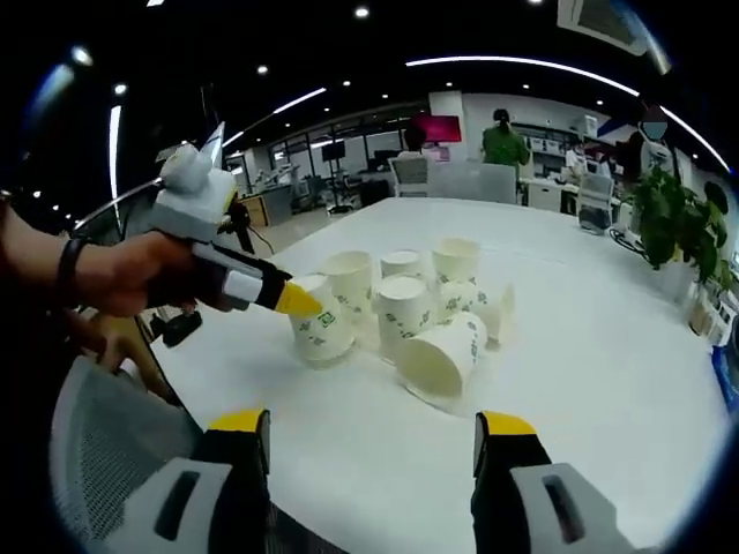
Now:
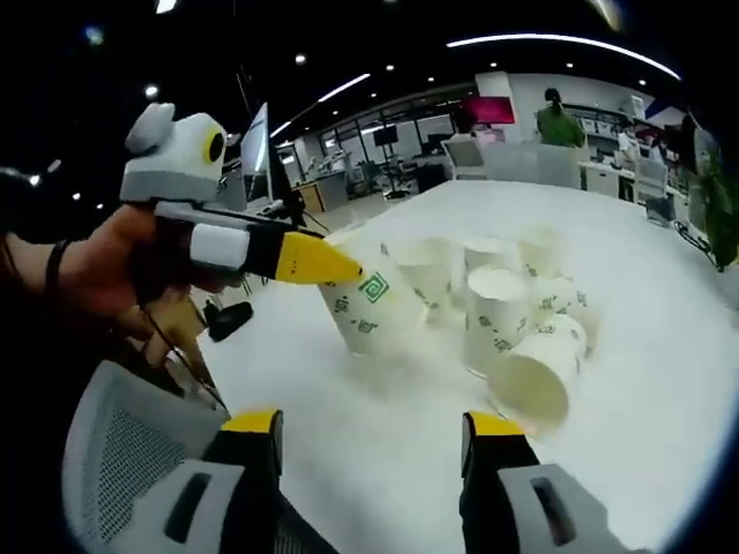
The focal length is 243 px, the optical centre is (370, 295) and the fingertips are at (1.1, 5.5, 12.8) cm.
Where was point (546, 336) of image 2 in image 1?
[442, 327]
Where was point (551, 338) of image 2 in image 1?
[446, 329]
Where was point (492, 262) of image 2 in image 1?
[405, 271]
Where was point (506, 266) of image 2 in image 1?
[416, 273]
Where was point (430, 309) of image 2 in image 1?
[353, 313]
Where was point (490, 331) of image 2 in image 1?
[395, 325]
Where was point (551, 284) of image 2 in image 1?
[457, 287]
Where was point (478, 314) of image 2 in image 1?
[385, 312]
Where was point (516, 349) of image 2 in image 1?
[414, 337]
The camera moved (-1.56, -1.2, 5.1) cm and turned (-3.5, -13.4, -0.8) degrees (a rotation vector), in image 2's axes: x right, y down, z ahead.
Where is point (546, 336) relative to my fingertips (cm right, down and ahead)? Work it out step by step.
In image 1: (442, 327)
Lens distortion: too large to triangulate
Depth by eye ≈ 14.4 cm
Right of the camera ≈ 13.1 cm
Down from the camera ≈ 3.0 cm
Offset = (right, down, depth) - fingertips = (13.1, 3.0, 14.4) - (1.1, 5.5, 12.8) = (12.0, -2.5, 1.6) cm
Between the fingers? no
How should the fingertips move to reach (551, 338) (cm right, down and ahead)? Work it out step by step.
In image 1: (446, 329)
Lens distortion: too large to triangulate
Depth by eye ≈ 13.9 cm
Right of the camera ≈ 13.2 cm
Down from the camera ≈ 3.1 cm
Offset = (right, down, depth) - fingertips = (13.2, 3.1, 13.9) - (1.1, 5.5, 12.8) = (12.1, -2.4, 1.1) cm
Between the fingers? no
